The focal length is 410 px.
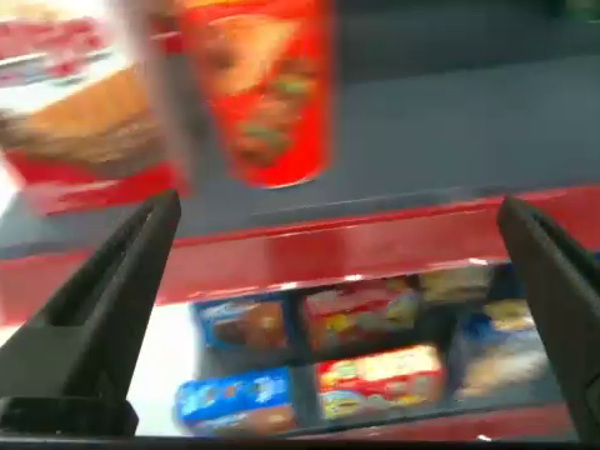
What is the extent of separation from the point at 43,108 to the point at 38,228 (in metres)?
0.074

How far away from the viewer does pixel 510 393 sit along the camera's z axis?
526 mm

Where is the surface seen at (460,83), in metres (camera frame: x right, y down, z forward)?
(0.123, -0.109, 0.310)

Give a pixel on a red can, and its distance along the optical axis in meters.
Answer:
(263,86), 0.208 meters

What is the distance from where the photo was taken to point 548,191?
0.738ft

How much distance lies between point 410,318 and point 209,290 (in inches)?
16.68

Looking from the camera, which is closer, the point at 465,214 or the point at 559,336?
the point at 559,336

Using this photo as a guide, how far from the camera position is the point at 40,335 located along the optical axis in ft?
0.247

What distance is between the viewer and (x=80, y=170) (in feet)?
0.722

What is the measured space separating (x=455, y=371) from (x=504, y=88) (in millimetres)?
365

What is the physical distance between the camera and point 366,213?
0.233 m

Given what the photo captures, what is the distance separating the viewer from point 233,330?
1.913 ft

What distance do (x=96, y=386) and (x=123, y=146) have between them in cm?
16.7

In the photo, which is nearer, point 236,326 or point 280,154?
point 280,154

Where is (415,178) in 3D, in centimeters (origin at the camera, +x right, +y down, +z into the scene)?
(6.9, -2.8, 24.1)

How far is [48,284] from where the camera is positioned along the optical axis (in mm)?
227

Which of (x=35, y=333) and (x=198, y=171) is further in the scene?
(x=198, y=171)

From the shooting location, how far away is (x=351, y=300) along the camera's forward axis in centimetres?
55.7
